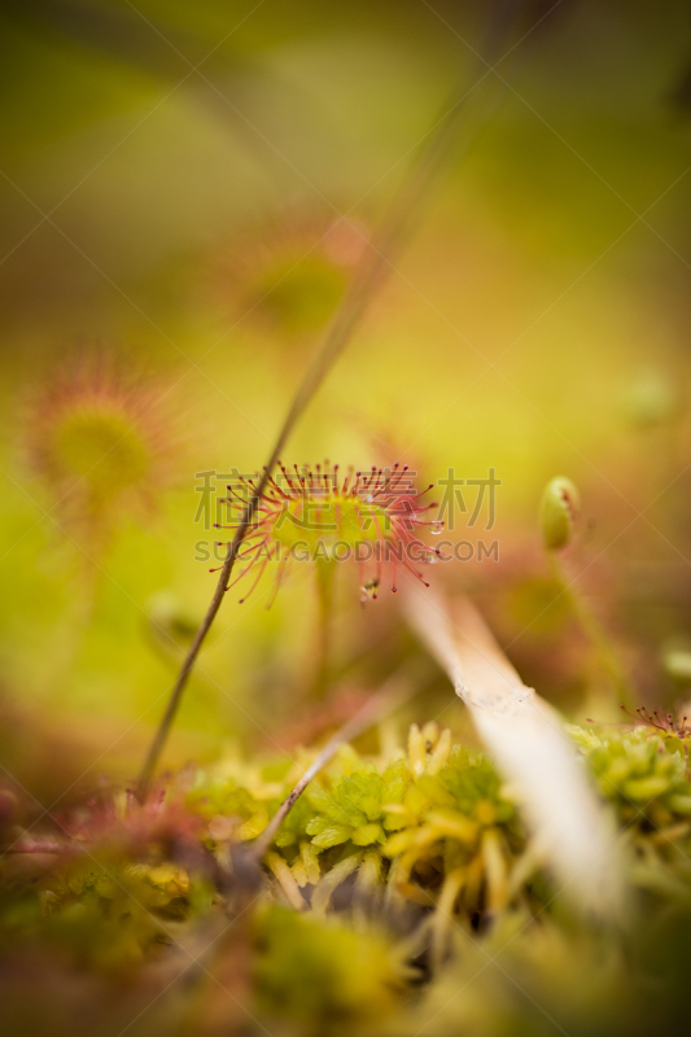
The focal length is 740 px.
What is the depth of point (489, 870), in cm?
3.9
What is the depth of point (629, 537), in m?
0.078
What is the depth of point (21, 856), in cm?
4.7
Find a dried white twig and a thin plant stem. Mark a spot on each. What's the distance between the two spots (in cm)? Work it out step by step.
Dried white twig: at (525, 749), depth ≈ 4.2 cm
Thin plant stem: at (593, 630), depth ≈ 5.7 cm
Offset across the image ≈ 1.0 cm
Depth offset = 5.7 - 4.2 = 1.5 cm
Total distance = sqrt(offset across the image^2 + depth offset^2) = sqrt(1.0^2 + 1.5^2) = 1.8 cm
